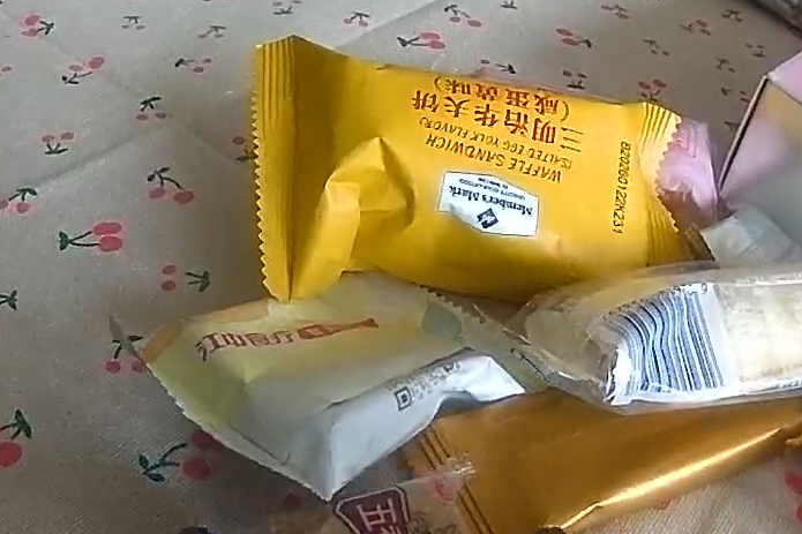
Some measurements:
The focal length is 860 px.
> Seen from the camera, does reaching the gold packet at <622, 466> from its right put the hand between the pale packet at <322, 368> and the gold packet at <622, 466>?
No.
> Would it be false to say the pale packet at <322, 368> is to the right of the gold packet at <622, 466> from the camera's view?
Yes.
